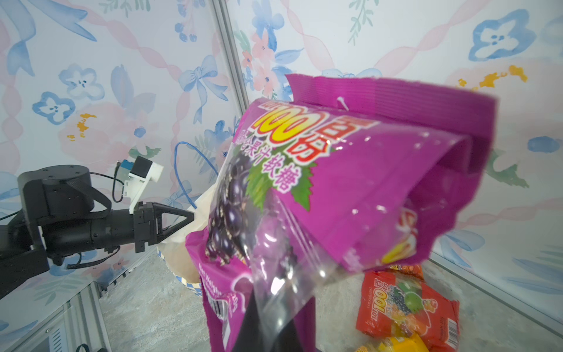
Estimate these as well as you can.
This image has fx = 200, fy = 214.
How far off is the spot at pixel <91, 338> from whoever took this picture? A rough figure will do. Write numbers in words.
five hundred twenty-seven millimetres
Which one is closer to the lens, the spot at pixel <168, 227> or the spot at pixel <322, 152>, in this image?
the spot at pixel <322, 152>
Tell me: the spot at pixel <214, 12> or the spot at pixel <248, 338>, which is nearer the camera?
the spot at pixel <248, 338>
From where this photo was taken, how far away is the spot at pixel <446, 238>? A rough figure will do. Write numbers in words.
five hundred millimetres
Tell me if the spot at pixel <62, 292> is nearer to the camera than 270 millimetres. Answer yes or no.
no
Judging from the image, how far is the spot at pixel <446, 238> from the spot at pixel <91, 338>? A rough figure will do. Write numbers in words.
nine hundred sixty-four millimetres
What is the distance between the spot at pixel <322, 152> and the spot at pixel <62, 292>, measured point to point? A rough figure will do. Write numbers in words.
eight hundred eighty-one millimetres
